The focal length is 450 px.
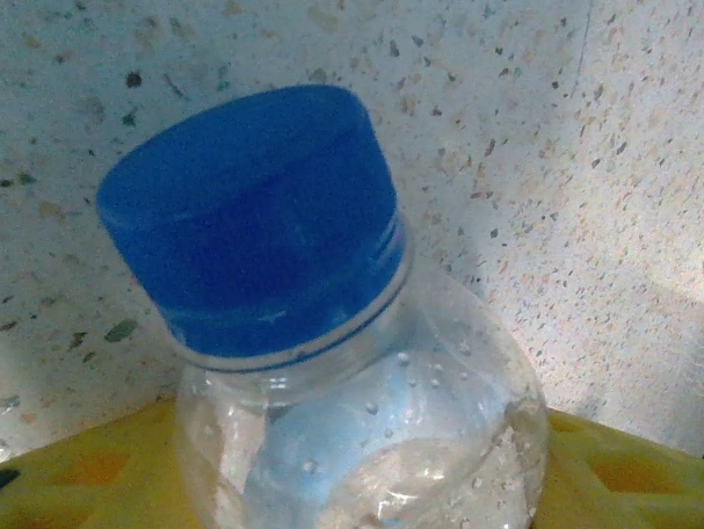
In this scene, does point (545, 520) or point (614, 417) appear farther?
point (614, 417)

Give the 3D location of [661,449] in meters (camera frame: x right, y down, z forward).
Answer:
(0.048, 0.029, 0.069)

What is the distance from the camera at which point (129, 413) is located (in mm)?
86

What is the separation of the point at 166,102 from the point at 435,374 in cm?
6.2

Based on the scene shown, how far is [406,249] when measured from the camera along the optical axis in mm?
98

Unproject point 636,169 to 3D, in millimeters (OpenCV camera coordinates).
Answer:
(93, -31, 145)

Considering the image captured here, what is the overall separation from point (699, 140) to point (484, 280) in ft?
0.343

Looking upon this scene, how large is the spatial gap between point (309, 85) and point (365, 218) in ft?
0.079

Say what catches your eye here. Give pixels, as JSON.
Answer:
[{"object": "clear blue-capped bottle", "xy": [274, 239]}]

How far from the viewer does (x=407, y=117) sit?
0.088 metres

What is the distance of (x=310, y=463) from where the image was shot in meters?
0.072

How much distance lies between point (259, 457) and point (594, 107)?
0.383ft

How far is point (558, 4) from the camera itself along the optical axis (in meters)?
0.095

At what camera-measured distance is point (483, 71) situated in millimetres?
93

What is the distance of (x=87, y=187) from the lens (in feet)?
0.212

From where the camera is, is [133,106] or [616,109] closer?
[133,106]

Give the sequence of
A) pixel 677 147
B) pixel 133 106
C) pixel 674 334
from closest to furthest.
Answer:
1. pixel 133 106
2. pixel 677 147
3. pixel 674 334

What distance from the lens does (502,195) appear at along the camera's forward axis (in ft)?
0.378
